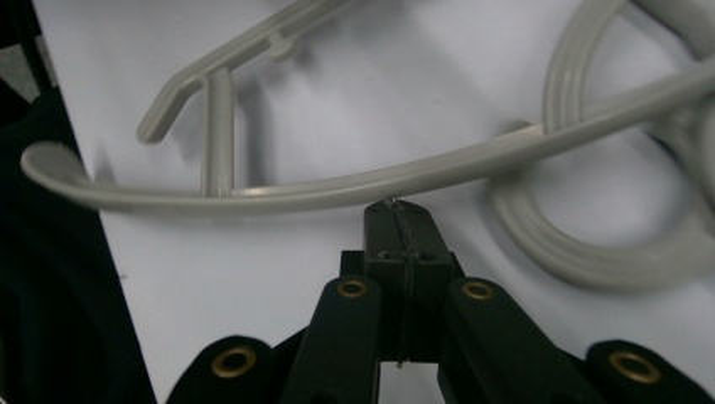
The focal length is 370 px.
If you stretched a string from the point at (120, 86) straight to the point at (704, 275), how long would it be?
around 21.6 cm
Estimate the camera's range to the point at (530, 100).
around 12.2 cm
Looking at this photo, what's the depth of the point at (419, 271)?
around 7.2 cm
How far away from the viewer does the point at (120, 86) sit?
around 15.7 cm
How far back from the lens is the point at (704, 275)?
around 9.9 cm
